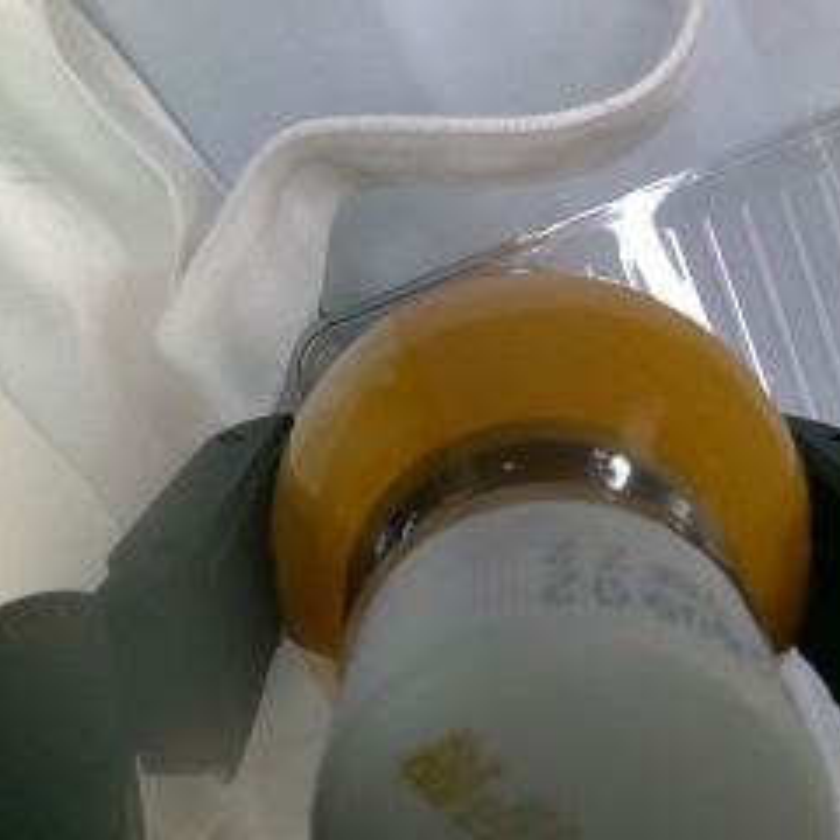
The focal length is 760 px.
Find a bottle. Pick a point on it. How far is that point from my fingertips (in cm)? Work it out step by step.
Where the fingertips would meet: pixel (517, 463), depth ≈ 11.2 cm
Bottle: pixel (544, 495), depth ≈ 6.8 cm
Ahead = object depth - fingertip depth = 6.8 - 11.2 = -4.4 cm
Right of the fingertips ≈ -0.1 cm
Down from the fingertips ≈ 0.0 cm
Total distance = √(ahead² + right² + down²) = √((-4.4)² + (-0.1)² + 0.0²) = 4.4 cm
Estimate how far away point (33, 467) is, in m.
0.222
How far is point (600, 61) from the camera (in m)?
0.193
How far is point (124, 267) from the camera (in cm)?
14.6
